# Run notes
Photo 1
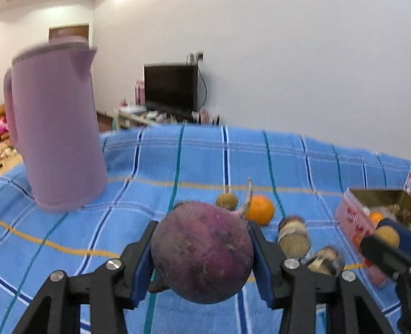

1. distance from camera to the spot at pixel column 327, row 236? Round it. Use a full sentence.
Along the camera's viewing axis, the spot at pixel column 327, row 236 is 0.22 metres out.
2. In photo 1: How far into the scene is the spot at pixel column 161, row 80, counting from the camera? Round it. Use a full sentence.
From where the picture was taken, the spot at pixel column 161, row 80 is about 1.86 metres away.
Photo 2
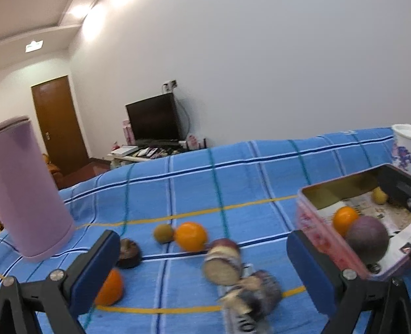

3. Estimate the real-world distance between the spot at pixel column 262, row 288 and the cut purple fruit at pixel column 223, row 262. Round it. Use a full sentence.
The real-world distance between the spot at pixel column 262, row 288 and the cut purple fruit at pixel column 223, row 262 is approximately 0.05 metres.
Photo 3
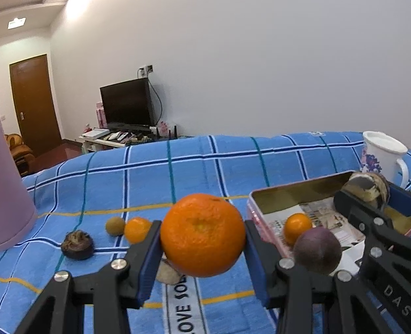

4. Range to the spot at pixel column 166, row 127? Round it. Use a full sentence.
Relative to the camera, the spot at pixel column 166, row 127 sits at a depth of 1.64 metres.
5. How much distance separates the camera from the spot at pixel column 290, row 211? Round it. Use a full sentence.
Relative to the camera, the spot at pixel column 290, row 211 sits at a depth of 0.26 metres.
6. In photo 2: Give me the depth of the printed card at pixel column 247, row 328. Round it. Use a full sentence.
The camera's distance to the printed card at pixel column 247, row 328 comes out to 0.12 metres.
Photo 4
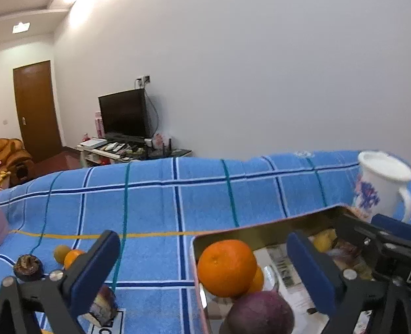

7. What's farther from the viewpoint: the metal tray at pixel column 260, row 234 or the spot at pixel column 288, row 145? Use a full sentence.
Out of the metal tray at pixel column 260, row 234 and the spot at pixel column 288, row 145, the one further from the camera is the spot at pixel column 288, row 145.
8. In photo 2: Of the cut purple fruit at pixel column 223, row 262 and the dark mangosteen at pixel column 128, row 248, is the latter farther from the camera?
yes
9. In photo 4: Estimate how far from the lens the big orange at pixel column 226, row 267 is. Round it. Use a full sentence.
In camera coordinates, the big orange at pixel column 226, row 267 has a depth of 0.13 metres.
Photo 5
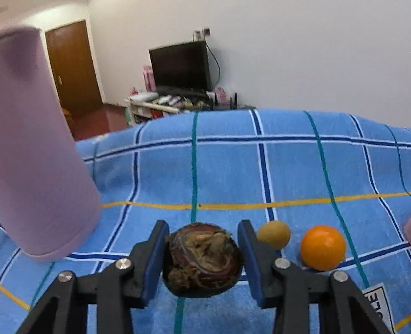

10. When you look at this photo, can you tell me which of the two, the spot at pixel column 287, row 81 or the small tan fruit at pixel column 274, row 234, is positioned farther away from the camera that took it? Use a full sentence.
When the spot at pixel column 287, row 81 and the small tan fruit at pixel column 274, row 234 are compared by camera distance, the farther is the spot at pixel column 287, row 81.
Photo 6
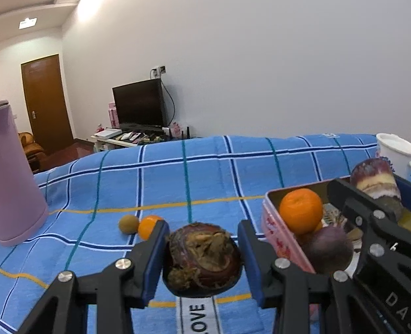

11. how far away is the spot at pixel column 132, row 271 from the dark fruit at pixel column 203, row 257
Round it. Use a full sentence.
In the real scene, the dark fruit at pixel column 203, row 257 and the spot at pixel column 132, row 271 are separated by 0.03 metres, point to point.
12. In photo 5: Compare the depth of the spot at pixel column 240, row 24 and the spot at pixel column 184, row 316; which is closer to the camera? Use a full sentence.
From the camera's viewpoint, the closer of the spot at pixel column 240, row 24 and the spot at pixel column 184, row 316 is the spot at pixel column 184, row 316.
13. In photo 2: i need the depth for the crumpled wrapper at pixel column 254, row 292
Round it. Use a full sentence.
From where the picture was taken, the crumpled wrapper at pixel column 254, row 292 is about 0.13 metres away.
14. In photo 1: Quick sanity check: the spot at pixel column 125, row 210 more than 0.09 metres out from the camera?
yes
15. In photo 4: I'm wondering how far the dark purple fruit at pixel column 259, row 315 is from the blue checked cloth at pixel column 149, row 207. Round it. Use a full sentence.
The direct distance between the blue checked cloth at pixel column 149, row 207 and the dark purple fruit at pixel column 259, row 315 works out to 0.22 metres.
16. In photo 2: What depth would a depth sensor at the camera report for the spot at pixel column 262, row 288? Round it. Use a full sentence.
The spot at pixel column 262, row 288 is at a depth of 0.13 metres.
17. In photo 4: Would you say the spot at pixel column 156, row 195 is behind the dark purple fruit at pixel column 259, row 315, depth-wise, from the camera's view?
yes
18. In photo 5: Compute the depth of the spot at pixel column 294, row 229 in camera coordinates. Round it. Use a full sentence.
The depth of the spot at pixel column 294, row 229 is 0.18 metres.
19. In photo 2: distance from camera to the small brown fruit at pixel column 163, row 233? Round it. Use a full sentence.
The scene depth at the small brown fruit at pixel column 163, row 233 is 0.25 metres.
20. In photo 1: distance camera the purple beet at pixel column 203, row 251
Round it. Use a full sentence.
The scene depth at the purple beet at pixel column 203, row 251 is 0.07 metres.
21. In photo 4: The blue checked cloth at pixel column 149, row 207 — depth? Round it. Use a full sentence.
The estimated depth of the blue checked cloth at pixel column 149, row 207 from the camera is 0.28 metres.
